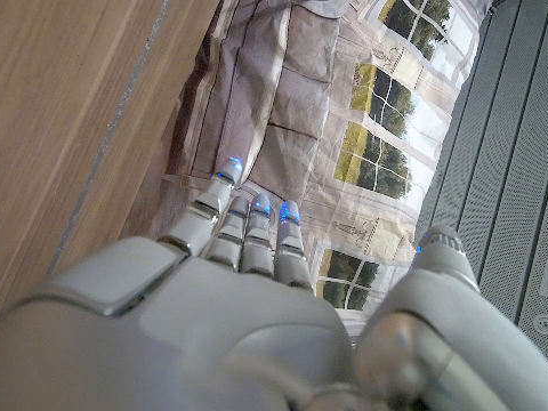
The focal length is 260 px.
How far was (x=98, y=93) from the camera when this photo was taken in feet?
1.055

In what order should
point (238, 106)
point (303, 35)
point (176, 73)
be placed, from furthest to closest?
point (303, 35), point (238, 106), point (176, 73)

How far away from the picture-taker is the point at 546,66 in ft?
4.479

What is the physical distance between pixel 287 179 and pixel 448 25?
734 mm

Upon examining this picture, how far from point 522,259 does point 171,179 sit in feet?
4.912

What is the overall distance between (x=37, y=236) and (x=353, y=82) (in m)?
0.743

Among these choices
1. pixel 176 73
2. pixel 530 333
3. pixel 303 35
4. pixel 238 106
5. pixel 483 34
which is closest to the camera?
pixel 176 73

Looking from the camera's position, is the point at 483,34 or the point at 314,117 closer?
the point at 314,117

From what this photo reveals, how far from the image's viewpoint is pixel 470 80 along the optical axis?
1.816 metres

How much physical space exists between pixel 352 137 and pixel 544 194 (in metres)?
1.151

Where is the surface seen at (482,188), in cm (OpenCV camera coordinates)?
(120.4, -8.7, 142.6)

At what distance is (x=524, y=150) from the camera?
1.300m

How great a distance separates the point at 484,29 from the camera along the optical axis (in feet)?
6.223

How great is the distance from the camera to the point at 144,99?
45.9 cm

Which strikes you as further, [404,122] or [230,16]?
[404,122]

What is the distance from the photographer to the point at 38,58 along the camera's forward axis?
8.74 inches

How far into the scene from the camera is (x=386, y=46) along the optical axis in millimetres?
812

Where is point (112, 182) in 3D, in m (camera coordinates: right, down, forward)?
(-0.279, -0.037, 0.456)

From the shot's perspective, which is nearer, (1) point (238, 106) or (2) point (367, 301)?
(1) point (238, 106)

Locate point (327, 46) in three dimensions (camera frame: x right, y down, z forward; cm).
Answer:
(15.7, -42.9, 75.5)

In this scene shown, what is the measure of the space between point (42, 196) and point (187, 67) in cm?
45.4

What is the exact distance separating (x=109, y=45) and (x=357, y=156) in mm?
572

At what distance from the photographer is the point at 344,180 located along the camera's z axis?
690 millimetres
